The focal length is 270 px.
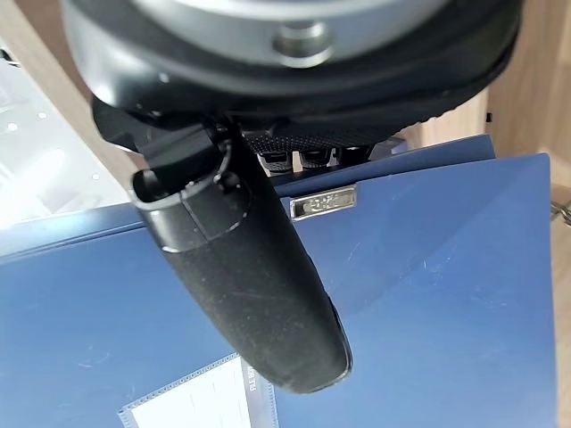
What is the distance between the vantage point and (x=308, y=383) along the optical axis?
82 millimetres

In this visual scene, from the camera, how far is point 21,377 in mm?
105

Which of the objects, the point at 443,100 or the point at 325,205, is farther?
the point at 325,205

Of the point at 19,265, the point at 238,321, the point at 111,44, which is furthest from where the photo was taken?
the point at 19,265

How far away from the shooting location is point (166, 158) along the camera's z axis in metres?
0.059

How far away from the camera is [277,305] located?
0.069 metres

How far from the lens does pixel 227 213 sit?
0.188 feet

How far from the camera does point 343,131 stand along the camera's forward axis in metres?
0.066

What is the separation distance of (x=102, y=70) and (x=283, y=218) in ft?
0.151

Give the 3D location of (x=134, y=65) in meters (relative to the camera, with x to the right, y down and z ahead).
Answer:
(-0.026, -0.027, 0.047)

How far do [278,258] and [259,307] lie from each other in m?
0.014

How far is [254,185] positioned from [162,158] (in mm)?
20

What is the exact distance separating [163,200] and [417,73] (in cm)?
5.4

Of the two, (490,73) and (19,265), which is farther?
(19,265)

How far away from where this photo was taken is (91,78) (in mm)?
54

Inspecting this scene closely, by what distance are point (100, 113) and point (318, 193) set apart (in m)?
0.083

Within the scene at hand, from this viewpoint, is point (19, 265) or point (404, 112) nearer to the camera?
point (404, 112)

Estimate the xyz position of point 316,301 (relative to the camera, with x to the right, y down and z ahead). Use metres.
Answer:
(0.009, 0.022, 0.075)

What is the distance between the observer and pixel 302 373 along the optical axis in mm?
80

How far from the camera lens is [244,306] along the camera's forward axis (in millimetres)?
67

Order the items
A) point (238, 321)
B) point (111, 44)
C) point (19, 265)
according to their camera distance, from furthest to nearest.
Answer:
point (19, 265)
point (238, 321)
point (111, 44)

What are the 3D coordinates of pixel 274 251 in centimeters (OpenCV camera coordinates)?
(-0.2, 0.7, 6.5)
